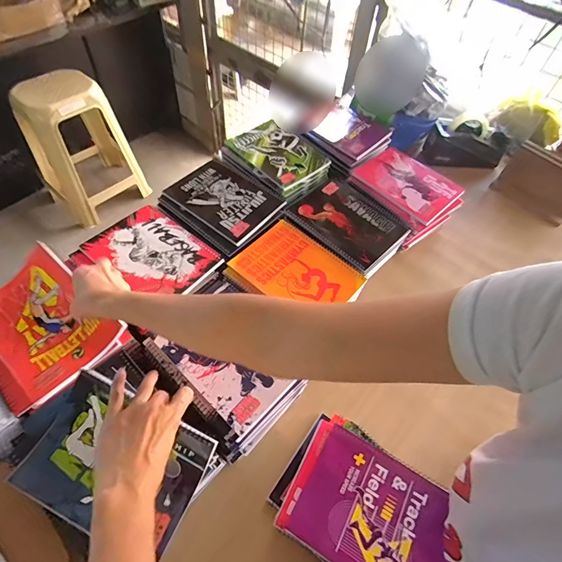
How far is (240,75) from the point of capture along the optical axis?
77.47 inches

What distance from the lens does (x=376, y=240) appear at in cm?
66.0

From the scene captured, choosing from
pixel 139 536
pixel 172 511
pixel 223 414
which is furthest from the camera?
pixel 223 414

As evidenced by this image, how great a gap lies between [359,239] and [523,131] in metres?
0.913

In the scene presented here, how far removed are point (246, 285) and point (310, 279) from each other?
0.111 m

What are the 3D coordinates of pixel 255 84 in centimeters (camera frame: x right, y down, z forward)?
(-14.3, -110.9, 194.3)

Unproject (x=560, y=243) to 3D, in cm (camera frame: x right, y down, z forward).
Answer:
(74.0, -9.9, 91.1)

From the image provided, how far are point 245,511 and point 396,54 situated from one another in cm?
95.8

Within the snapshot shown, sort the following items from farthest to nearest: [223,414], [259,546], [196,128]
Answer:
[196,128] → [259,546] → [223,414]

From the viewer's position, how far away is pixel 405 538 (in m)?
0.439

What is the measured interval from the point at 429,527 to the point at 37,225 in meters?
2.413

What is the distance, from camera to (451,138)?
38.12 inches

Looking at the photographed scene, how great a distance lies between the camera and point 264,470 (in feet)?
1.841

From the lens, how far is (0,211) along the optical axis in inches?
80.97

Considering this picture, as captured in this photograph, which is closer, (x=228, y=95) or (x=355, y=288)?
(x=355, y=288)

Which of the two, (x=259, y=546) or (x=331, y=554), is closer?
(x=331, y=554)

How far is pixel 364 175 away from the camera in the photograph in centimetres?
76.9

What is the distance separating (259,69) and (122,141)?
84.7cm

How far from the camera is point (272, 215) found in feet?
2.271

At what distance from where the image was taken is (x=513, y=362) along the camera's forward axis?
20.5cm

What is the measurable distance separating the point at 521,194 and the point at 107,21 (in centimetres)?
217.4

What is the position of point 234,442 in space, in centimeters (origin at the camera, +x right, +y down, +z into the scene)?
(-6.1, 21.0, 44.7)

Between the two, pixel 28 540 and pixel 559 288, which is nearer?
pixel 559 288
